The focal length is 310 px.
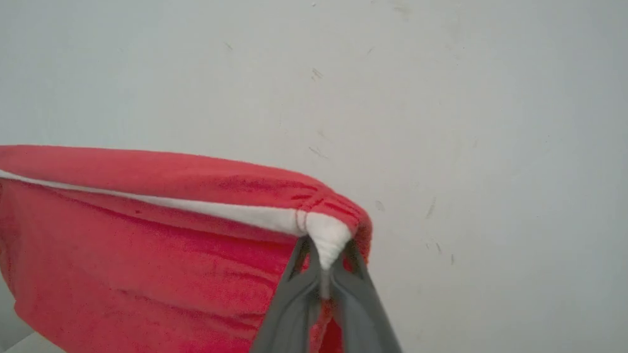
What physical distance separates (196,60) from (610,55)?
1.502 feet

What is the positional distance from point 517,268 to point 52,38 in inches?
30.69

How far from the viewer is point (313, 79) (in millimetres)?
378

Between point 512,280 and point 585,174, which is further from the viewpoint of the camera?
point 512,280

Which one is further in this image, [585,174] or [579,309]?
[579,309]

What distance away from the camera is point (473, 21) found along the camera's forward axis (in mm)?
300

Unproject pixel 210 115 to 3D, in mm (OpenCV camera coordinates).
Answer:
(-145, -85, 449)

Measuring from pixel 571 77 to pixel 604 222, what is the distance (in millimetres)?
154

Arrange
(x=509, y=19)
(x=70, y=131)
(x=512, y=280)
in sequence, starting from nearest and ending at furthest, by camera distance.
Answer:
(x=509, y=19) → (x=512, y=280) → (x=70, y=131)

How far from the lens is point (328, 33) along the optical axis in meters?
0.358

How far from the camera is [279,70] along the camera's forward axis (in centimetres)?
39.4

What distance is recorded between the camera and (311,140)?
1.298 feet

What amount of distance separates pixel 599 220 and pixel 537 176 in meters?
0.078

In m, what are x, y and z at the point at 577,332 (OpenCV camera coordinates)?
(0.326, 0.192, 0.349)

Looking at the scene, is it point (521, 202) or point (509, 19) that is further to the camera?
point (521, 202)

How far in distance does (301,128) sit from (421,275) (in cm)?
25.0

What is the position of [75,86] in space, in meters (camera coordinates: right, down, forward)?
(-0.403, -0.153, 0.541)

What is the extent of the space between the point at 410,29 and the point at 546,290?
1.110ft

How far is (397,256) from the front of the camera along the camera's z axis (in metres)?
0.407

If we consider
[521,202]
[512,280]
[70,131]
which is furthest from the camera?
[70,131]

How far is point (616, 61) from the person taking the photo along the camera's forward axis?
0.253 metres

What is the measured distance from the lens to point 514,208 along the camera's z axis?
0.328m

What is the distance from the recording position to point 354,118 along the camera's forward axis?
0.367 meters
